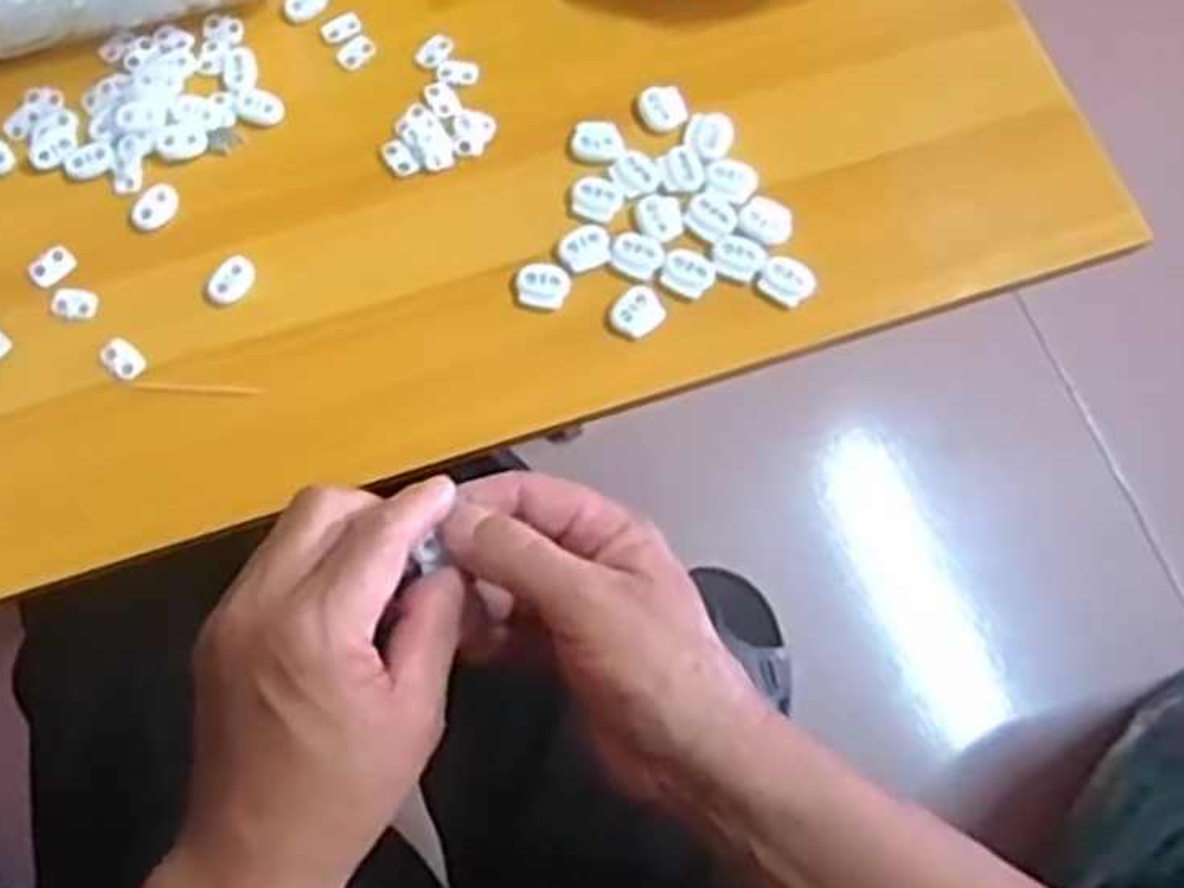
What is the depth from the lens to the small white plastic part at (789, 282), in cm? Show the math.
Edge pixels: (761, 267), (811, 296)
Real size across the line of sight ≈ 2.5 cm
Size in pixels = √((811 − 761)² + (296 − 267)²) = 58 px
Focal length ≈ 1170 px
Distance from the camera = focal length × real size ÷ size in pixels = 1170 × 2.5 ÷ 58 = 50.4 cm
